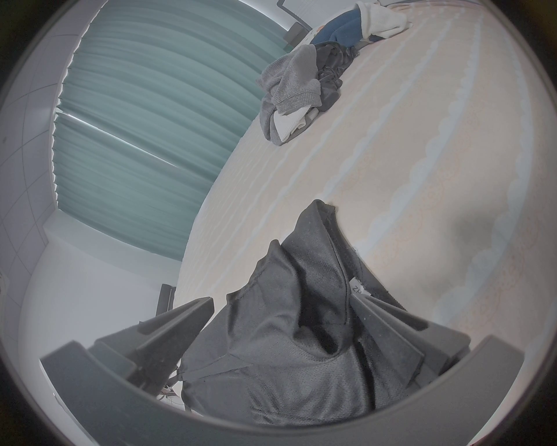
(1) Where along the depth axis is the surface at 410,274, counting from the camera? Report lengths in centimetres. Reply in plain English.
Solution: The surface at 410,274 appears at a camera distance of 7.7 cm.
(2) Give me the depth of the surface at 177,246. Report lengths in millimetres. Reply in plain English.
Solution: Looking through the camera, the surface at 177,246 is about 2092 mm away.
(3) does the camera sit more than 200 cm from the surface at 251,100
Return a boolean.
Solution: false
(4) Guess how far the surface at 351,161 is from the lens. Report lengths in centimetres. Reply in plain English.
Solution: Looking through the camera, the surface at 351,161 is about 15.2 cm away.
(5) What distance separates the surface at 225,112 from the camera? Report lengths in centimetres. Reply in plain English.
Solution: The surface at 225,112 has a depth from the camera of 116.5 cm.
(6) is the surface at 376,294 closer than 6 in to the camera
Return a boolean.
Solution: true
